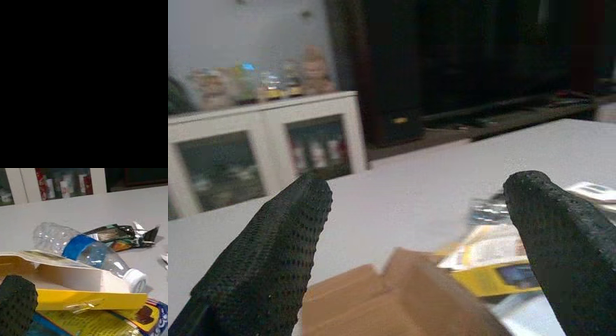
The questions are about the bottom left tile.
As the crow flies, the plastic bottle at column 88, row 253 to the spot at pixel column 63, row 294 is 133 millimeters.
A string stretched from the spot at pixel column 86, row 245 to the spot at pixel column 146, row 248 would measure 120 millimeters.
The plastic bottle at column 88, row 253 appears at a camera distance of 270 millimeters.
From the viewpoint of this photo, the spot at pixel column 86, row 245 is 277 millimeters away.
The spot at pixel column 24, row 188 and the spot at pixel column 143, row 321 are 1095 millimeters apart.
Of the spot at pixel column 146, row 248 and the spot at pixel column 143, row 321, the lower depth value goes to the spot at pixel column 143, row 321.
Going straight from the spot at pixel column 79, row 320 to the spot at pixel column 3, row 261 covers 72 millimeters.
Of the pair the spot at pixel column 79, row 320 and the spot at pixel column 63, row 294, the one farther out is the spot at pixel column 79, row 320.
